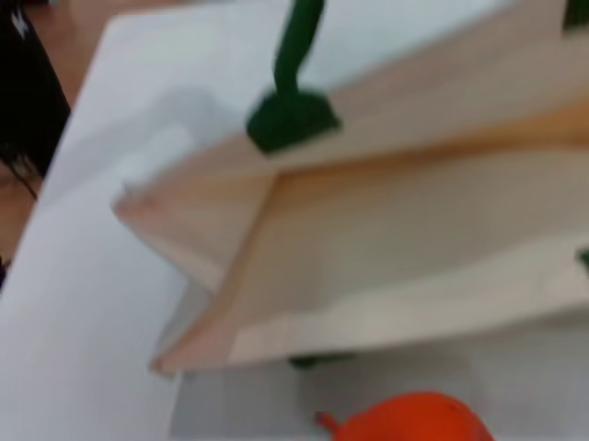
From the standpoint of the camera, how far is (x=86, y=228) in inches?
15.99

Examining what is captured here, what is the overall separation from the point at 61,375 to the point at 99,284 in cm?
6.7

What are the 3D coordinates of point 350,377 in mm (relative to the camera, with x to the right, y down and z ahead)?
(27, 85, 304)

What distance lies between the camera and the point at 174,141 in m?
0.480

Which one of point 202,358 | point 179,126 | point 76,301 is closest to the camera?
point 202,358

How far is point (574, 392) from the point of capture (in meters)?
0.292

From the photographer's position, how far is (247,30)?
0.621 metres

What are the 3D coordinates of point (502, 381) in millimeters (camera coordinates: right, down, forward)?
(107, 86, 300)

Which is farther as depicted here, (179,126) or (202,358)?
(179,126)

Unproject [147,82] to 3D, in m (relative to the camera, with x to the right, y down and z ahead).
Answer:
(-0.153, -0.140, 0.559)

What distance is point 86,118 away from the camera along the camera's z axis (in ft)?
1.673

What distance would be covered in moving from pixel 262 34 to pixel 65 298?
37.4cm

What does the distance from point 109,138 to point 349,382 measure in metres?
0.310

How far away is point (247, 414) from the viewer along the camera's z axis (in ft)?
0.962

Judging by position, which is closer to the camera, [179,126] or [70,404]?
[70,404]

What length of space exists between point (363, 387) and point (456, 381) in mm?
50

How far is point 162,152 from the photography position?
0.469 m

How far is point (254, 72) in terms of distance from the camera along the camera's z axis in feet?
1.819

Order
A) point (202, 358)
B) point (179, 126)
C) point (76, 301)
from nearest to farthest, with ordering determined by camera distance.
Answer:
point (202, 358) < point (76, 301) < point (179, 126)

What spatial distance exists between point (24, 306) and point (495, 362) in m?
0.287

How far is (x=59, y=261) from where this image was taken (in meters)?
0.384

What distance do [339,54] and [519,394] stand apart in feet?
1.273
